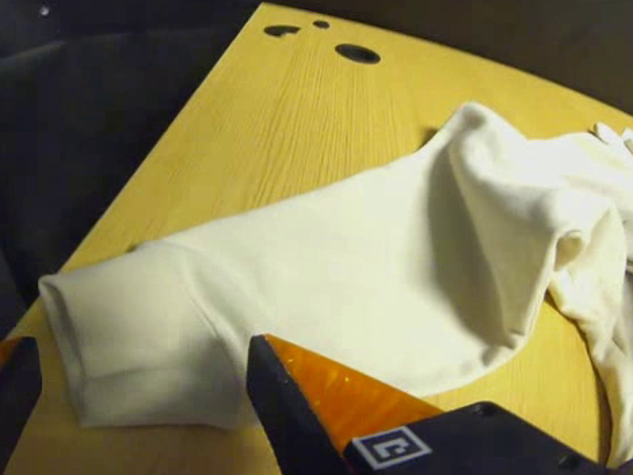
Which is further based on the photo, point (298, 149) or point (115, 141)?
point (115, 141)

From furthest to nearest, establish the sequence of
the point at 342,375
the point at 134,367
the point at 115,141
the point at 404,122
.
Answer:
1. the point at 115,141
2. the point at 404,122
3. the point at 134,367
4. the point at 342,375

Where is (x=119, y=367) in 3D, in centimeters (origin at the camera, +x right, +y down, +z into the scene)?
(-7.7, 6.7, 16.7)

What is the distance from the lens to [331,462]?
0.292 feet

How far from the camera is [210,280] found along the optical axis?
20.0 centimetres

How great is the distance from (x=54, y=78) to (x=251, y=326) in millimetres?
459

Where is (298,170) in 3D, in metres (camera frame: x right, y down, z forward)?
(-0.012, -0.052, 0.297)

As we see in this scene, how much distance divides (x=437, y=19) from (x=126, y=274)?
0.556m

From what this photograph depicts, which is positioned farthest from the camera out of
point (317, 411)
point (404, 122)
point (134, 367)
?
point (404, 122)

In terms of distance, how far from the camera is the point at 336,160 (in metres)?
0.314

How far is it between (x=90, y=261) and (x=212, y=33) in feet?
1.520

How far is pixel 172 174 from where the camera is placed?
26.9cm

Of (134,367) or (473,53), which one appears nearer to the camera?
(134,367)

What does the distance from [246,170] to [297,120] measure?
87 millimetres

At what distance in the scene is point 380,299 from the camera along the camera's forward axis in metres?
0.236

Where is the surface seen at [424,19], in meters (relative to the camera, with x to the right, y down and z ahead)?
(0.179, -0.319, 0.531)

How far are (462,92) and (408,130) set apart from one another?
0.152 m

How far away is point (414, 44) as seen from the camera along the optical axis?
21.65 inches

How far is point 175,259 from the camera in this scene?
19.7 centimetres

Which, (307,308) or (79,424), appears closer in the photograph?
(79,424)

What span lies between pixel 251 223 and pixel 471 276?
0.139 meters

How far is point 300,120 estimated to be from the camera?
34.4 cm

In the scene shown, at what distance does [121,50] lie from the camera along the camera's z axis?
0.466m
